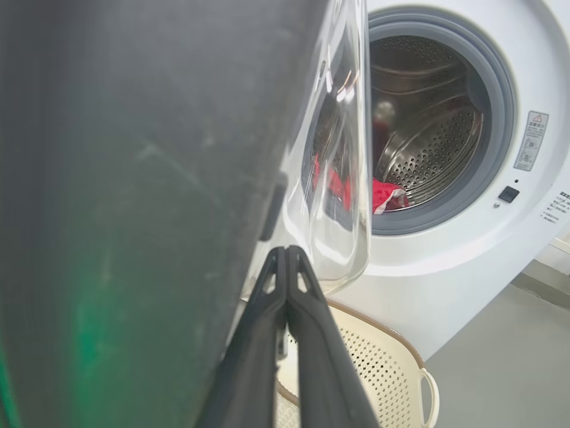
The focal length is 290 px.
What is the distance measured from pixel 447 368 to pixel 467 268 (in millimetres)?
418

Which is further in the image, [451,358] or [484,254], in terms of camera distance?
[451,358]

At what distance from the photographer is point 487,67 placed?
0.388m

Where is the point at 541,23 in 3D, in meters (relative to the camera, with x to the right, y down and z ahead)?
(0.318, -0.237, 0.348)

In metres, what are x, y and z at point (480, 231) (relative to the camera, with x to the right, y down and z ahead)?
(0.331, 0.030, 0.480)

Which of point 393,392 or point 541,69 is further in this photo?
point 393,392

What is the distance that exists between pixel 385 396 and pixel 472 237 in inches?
14.53

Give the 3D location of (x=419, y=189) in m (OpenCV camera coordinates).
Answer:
(0.251, -0.044, 0.536)

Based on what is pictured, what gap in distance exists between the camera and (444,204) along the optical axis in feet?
1.579

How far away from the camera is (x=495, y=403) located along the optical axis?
68.8cm

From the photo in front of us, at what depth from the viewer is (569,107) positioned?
37.4 cm

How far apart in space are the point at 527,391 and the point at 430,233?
2.260 feet

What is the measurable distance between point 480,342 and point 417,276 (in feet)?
1.942

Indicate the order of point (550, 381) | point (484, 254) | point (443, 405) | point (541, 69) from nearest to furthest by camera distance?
point (541, 69) < point (484, 254) < point (443, 405) < point (550, 381)

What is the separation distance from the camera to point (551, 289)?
126.4cm

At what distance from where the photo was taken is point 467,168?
465mm

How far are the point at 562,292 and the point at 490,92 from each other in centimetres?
141.2

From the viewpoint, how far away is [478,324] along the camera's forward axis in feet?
3.128

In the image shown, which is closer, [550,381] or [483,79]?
[483,79]

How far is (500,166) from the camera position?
433mm

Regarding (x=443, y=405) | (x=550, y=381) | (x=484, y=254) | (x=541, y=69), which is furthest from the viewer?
(x=550, y=381)

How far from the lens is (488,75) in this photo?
391 millimetres

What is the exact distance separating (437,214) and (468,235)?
6.7 cm
